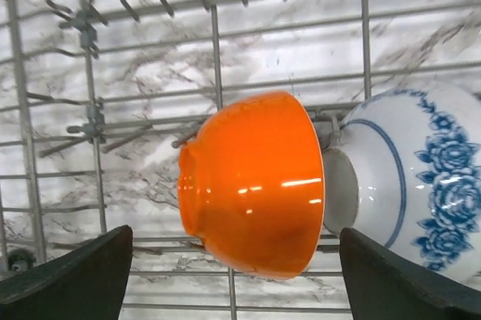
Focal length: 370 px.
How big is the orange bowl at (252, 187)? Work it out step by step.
Actual size ~ 9.9 cm
Opposite edges: (251, 97), (251, 274)
Apparent size = 274 - 97 = 177 px
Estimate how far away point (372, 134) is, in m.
0.18
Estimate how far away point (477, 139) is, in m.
0.16
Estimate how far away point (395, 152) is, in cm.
17.0
